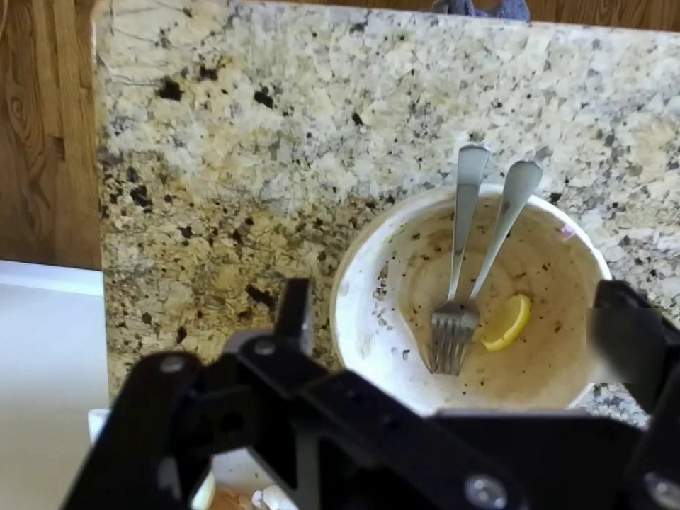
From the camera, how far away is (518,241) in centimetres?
40.8

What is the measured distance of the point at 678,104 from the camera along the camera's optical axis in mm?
376

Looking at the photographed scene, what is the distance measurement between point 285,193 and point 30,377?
2.930ft

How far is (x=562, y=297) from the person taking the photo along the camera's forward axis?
1.330ft

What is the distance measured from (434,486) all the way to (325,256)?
0.38 m

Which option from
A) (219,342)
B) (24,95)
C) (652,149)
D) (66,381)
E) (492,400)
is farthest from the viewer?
(24,95)

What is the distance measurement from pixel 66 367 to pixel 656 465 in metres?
1.23

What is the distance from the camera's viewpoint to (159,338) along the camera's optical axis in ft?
1.64

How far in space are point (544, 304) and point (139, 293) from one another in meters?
0.36

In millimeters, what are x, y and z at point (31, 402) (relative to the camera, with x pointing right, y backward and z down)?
(-571, -983, 274)

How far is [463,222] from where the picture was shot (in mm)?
362

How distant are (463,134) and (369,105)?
0.08m

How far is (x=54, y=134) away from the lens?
1457 mm

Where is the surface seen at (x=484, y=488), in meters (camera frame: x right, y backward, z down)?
(0.019, -0.067, 0.031)

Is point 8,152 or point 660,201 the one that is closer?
point 660,201

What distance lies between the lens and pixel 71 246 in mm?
1554

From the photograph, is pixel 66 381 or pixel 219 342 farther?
pixel 66 381

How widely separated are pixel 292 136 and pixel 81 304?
3.891ft

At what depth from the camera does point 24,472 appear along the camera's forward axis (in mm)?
816

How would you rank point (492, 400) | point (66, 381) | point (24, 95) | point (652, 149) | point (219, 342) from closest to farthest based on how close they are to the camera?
point (652, 149), point (492, 400), point (219, 342), point (66, 381), point (24, 95)

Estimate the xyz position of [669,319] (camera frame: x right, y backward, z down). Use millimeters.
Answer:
(273, -421, 53)

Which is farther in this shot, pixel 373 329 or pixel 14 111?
pixel 14 111

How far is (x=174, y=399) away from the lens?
97 millimetres
